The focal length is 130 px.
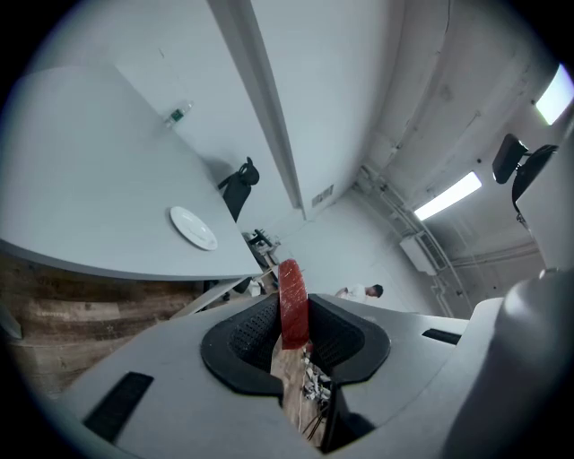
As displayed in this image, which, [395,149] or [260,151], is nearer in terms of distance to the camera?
[260,151]

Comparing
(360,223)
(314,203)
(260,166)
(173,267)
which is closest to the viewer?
(173,267)

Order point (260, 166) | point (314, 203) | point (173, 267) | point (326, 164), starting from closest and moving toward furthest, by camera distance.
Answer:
point (173, 267)
point (260, 166)
point (326, 164)
point (314, 203)

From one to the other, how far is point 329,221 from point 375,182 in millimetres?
1340

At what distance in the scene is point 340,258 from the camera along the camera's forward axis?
9.430ft

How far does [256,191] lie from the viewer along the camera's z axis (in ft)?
5.495

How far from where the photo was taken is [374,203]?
2978 mm

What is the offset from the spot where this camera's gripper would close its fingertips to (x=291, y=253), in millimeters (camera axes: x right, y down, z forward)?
(38, 508, 2986)

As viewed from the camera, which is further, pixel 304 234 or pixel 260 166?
pixel 304 234

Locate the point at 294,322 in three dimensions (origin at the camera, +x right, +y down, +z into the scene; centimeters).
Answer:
(0.3, 7.0, 9.0)

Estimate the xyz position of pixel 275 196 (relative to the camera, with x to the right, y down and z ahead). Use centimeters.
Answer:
(-21.5, -49.1, 202.9)

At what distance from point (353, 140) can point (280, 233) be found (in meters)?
2.320

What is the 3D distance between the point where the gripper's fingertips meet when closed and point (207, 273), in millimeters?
307

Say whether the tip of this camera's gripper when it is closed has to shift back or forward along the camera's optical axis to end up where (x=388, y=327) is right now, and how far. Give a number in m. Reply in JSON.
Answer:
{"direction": "back", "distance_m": 0.059}

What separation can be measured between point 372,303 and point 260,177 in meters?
3.229

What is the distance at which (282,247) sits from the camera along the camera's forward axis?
3.168 m

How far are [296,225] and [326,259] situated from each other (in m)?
1.054

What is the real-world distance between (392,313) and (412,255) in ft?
11.258

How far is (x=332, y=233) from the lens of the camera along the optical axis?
10.034 ft

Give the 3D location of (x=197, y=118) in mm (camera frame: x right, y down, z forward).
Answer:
(-630, -756, 670)

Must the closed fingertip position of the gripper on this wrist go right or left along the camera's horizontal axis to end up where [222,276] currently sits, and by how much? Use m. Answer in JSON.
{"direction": "left", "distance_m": 0.211}

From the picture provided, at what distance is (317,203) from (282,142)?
1.727 metres

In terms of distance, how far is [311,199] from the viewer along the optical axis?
2.454m

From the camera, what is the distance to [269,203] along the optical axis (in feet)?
6.822

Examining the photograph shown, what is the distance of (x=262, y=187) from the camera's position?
66.52 inches

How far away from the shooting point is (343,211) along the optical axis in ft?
10.365

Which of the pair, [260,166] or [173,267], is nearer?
[173,267]
